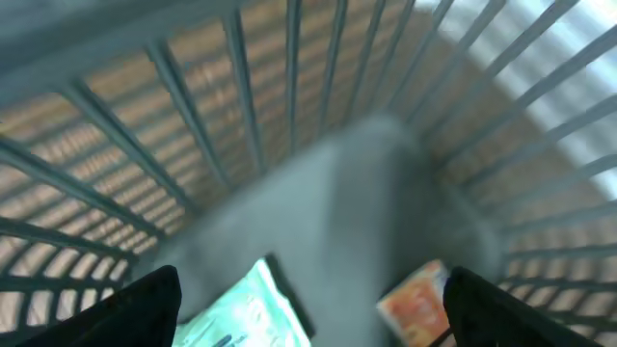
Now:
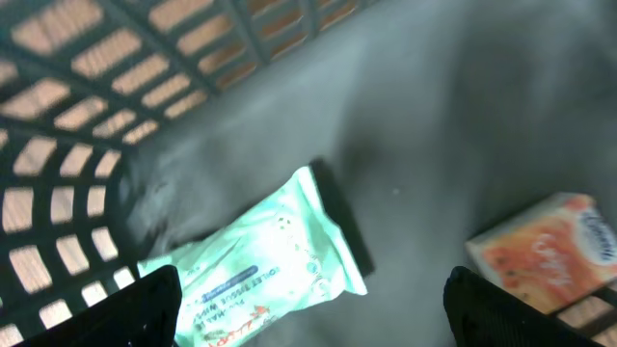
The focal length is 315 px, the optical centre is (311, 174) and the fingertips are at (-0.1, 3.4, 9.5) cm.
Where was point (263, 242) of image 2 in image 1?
[235, 316]
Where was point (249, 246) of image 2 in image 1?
[224, 320]
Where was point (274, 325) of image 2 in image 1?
out of view
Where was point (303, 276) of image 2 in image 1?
[264, 338]
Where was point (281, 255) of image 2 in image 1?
[247, 325]
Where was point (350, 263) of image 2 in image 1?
[297, 326]
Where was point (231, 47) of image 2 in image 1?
[209, 182]
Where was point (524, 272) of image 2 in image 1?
[411, 316]
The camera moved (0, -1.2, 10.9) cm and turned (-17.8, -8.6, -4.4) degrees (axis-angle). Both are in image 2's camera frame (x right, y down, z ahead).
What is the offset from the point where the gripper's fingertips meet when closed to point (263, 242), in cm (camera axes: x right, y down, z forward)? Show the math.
In image 1: (235, 316)
Lens distortion: small
Corrected for the turn = (235, 316) rotated by (17.8, 8.6, 4.4) degrees = (282, 204)
Shift in y = 204 - 242 = -38 px
Pixels from centre = 204 - 174 = 30 px
Depth = (focal length * move down - pixels from centre * move ahead) / shift = (315 * (-1.2) - 30 * 10.9) / (-38) = (-378 - 327) / (-38) = -705 / (-38) = 18.6 cm
Right of the camera = (x - centre x) * depth / focal length = (263 - 311) * 18.6 / 315 = -2.8 cm
Down from the camera = (y - centre y) * depth / focal length = (242 - 174) * 18.6 / 315 = 4.0 cm
From the fingertips = (right, down, depth) - fingertips = (-2.8, 4.0, 18.6) - (-0.1, 3.4, 9.5) = (-2.7, 0.6, 9.1) cm
Between the fingers? no
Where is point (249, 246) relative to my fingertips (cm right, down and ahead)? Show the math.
In image 1: (224, 320)
Lens distortion: small
Corrected for the turn = (224, 320) rotated by (17.8, 8.6, 4.4) degrees = (272, 206)
Shift in y = 206 - 246 = -40 px
Pixels from centre = 206 - 174 = 32 px
Depth = (focal length * move down - pixels from centre * move ahead) / shift = (315 * (-1.2) - 32 * 10.9) / (-40) = (-378 - 348.8) / (-40) = -726.8 / (-40) = 18.2 cm
Right of the camera = (x - centre x) * depth / focal length = (249 - 311) * 18.2 / 315 = -3.6 cm
Down from the camera = (y - centre y) * depth / focal length = (246 - 174) * 18.2 / 315 = 4.2 cm
From the fingertips = (right, down, depth) - fingertips = (-3.6, 4.2, 18.2) - (-0.1, 3.4, 9.5) = (-3.5, 0.8, 8.7) cm
Between the fingers? no
